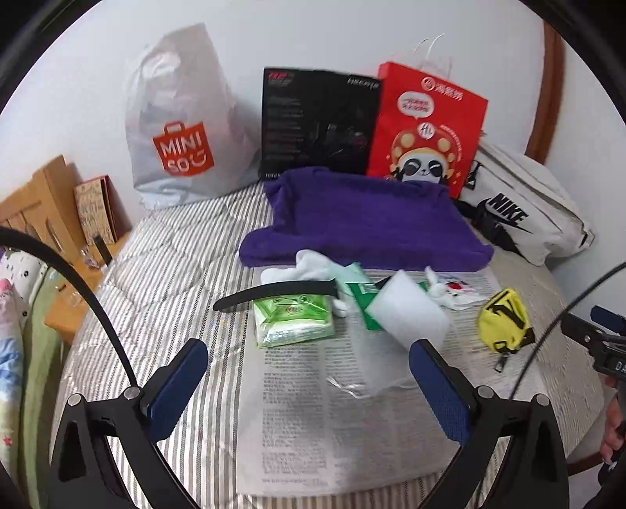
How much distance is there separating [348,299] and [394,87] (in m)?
0.38

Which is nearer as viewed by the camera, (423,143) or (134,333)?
(134,333)

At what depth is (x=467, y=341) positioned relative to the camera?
237mm

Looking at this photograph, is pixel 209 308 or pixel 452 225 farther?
pixel 452 225

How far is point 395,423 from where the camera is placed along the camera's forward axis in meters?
0.17

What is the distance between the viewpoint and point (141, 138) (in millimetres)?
265

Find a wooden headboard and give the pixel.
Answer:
[35, 203]

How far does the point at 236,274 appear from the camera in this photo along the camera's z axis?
28.8 centimetres

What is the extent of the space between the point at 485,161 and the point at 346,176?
0.32 meters

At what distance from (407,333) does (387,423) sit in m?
0.09

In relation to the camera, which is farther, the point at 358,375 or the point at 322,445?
the point at 358,375

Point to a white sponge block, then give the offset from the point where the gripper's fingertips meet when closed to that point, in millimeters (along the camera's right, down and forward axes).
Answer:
[408, 313], offset (92, 4, 76)

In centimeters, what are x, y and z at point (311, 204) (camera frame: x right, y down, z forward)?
(0.4, -11.6, 40.4)

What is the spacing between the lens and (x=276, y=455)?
0.496 ft

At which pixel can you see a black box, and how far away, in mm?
(317,121), 373 mm

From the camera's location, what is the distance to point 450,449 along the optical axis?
149 millimetres

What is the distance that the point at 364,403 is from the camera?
0.19 m

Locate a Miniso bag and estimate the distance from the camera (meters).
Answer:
[179, 129], 0.266 meters

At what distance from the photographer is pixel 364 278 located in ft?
0.86

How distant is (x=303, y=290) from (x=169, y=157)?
0.998 ft

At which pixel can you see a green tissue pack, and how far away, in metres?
(292, 318), 0.218 metres

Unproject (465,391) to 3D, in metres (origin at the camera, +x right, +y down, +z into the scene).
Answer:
(0.055, 0.042, 0.064)

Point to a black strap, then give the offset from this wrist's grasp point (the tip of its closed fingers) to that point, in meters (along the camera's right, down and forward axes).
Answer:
(273, 292), offset (-0.035, -0.015, 0.103)
